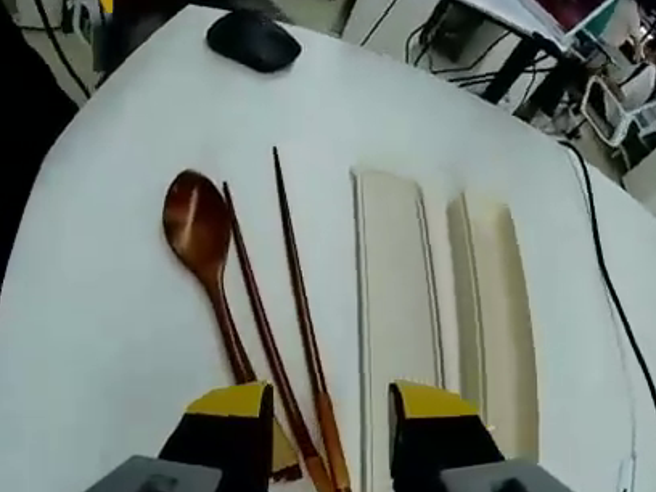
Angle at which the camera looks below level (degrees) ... 58°
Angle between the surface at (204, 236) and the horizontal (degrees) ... 18°
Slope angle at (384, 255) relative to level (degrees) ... 0°
